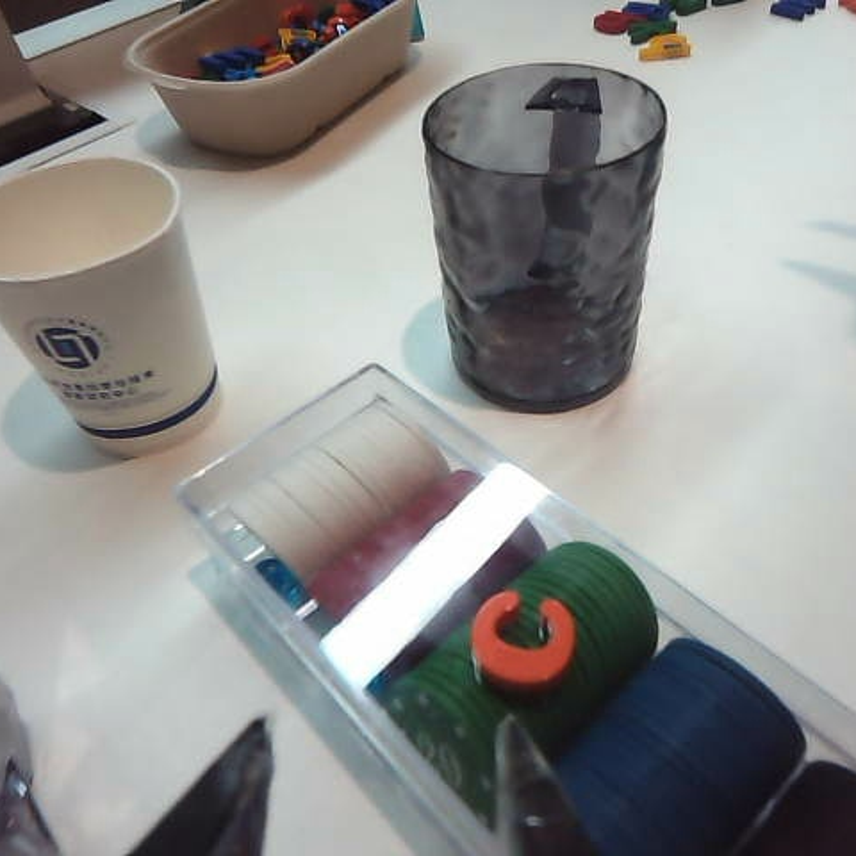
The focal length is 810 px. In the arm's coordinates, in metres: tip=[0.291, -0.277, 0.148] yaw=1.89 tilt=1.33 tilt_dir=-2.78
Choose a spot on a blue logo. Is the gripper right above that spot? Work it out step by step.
Blue logo: at (68, 346)
Going straight down, the gripper lands: below the image
Gap right in the image ≈ -0.122 m
Gap up in the image ≈ 0.157 m
Image right, in the arm's axes = (cos(yaw), sin(yaw)) = (cos(1.89), sin(1.89)) = (-0.314, 0.949)
Image up, in the arm's axes = (-sin(yaw), cos(yaw)) = (-0.949, -0.314)
Move = gap right · image right + gap up · image up = -0.122 · (-0.314, 0.949) + 0.157 · (-0.949, -0.314) = (-0.111, -0.165) m
Target = tip + move = (0.291, -0.277) + (-0.111, -0.165) = (0.180, -0.442) m
Distance to move = √((-0.111)² + (-0.165)²) = 0.199 m
Lined up (within 0.02 m)? 0.199 ≥ 0.02, so no
